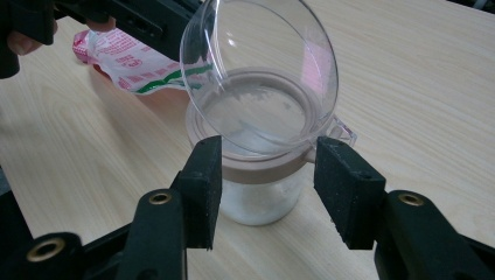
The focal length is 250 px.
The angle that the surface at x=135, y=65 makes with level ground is 13 degrees.
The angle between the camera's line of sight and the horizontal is 54 degrees.
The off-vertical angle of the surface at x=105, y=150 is 90 degrees.
